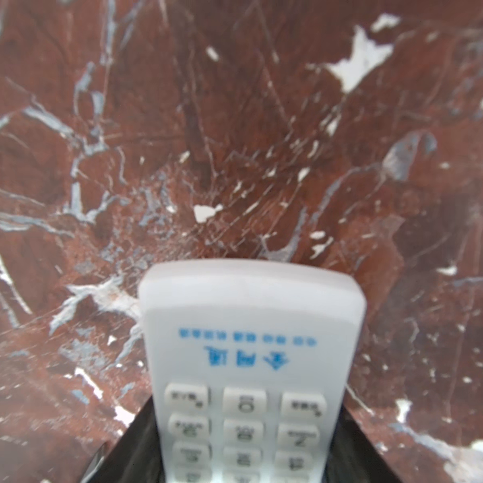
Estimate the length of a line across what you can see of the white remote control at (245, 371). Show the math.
Physical size ≈ 4.5 cm
Opposite edges: (149, 371), (349, 371)
Size in the image = 349 − 149 = 200 px
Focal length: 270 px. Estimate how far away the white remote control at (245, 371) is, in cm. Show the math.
Depth = focal length × physical size ÷ size in the image = 270 × 4.5 ÷ 200 = 6.1 cm
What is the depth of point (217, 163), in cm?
7.3
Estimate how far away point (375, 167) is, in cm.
6.7
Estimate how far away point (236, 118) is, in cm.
6.8
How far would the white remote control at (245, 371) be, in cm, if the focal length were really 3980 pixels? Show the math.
Depth = focal length × physical size ÷ size in the image = 3980 × 4.5 ÷ 200 = 89.5 cm
